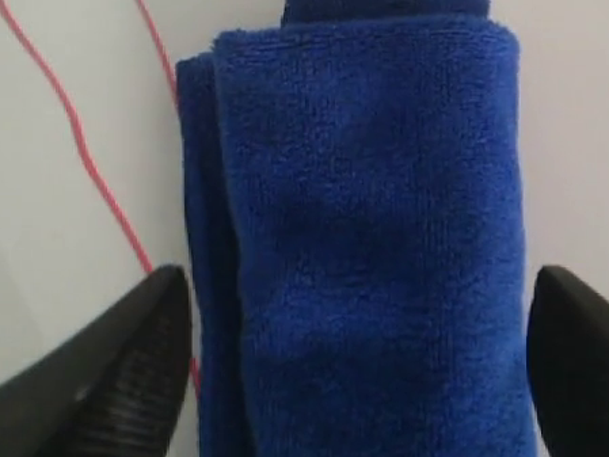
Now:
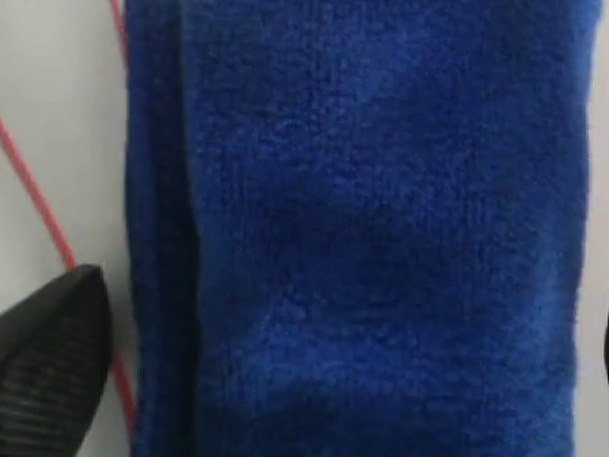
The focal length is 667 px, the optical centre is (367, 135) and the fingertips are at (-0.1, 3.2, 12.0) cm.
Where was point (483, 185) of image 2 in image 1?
[428, 180]
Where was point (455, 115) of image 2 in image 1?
[405, 132]
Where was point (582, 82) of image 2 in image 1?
[503, 101]
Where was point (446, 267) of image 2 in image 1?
[406, 242]
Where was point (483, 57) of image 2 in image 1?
[422, 89]
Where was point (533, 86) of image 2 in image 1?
[461, 107]
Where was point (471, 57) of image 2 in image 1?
[413, 90]
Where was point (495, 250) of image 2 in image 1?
[439, 227]
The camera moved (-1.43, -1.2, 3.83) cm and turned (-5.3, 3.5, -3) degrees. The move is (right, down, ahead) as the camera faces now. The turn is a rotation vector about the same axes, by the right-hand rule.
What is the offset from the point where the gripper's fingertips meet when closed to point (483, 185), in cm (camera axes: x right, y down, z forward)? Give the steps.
Match in image 1: (428, 180)
Lens distortion: small
Without the rotation = (428, 180) rotated by (5.3, -3.5, 3) degrees = (386, 120)
Shift in x = 386 - 483 = -97 px
Pixels from centre = 386 - 367 = 19 px
Depth = (focal length · move right - pixels from centre · move ahead) / shift = (667 · (-1.43) - 19 · 3.83) / (-97) = (-953.81 - 72.77) / (-97) = -1026.58 / (-97) = 10.6 cm
Right of the camera = (x - centre x) · depth / focal length = (483 - 367) · 10.6 / 667 = 1.8 cm
Down from the camera = (y - centre y) · depth / focal length = (185 - 135) · 10.6 / 667 = 0.8 cm
Offset = (right, down, depth) - fingertips = (1.8, 0.8, 10.6) - (-0.1, 3.2, 12.0) = (1.9, -2.4, -1.4) cm
If I closed now, would that point be between the fingertips? no
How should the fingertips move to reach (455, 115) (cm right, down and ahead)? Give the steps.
Match in image 1: (405, 132)
Lens distortion: small
Without the rotation = (405, 132) rotated by (5.3, -3.5, 3) degrees = (366, 71)
Shift in x = 366 - 455 = -89 px
Pixels from centre = 366 - 367 = -1 px
Depth = (focal length · move right - pixels from centre · move ahead) / shift = (667 · (-1.43) - (-1) · 3.83) / (-89) = (-953.81 - (-3.83)) / (-89) = -949.98 / (-89) = 10.7 cm
Right of the camera = (x - centre x) · depth / focal length = (455 - 367) · 10.7 / 667 = 1.4 cm
Down from the camera = (y - centre y) · depth / focal length = (115 - 135) · 10.7 / 667 = -0.3 cm
Offset = (right, down, depth) - fingertips = (1.4, -0.3, 10.7) - (-0.1, 3.2, 12.0) = (1.5, -3.5, -1.3) cm
If I closed now, would that point be between the fingertips? no
